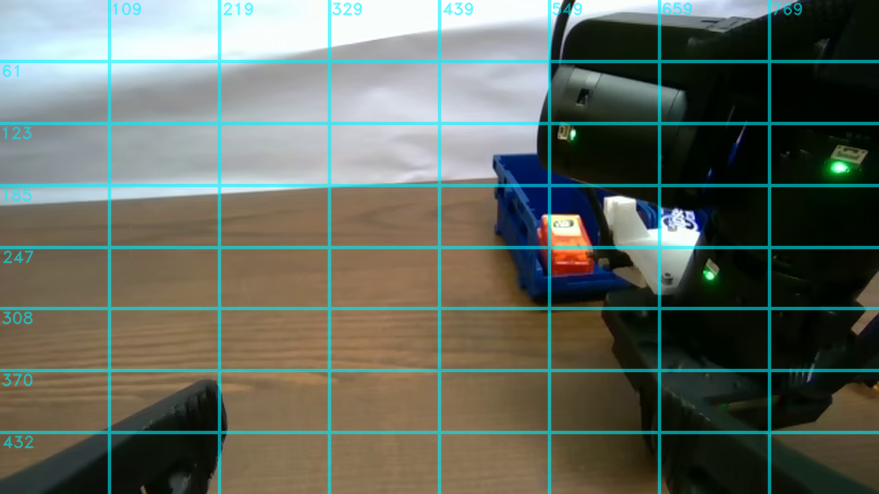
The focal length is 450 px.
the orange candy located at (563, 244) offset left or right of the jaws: right: 9.8 cm
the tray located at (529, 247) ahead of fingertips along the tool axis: 27.4 cm
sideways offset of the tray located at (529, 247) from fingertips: right: 6.7 cm
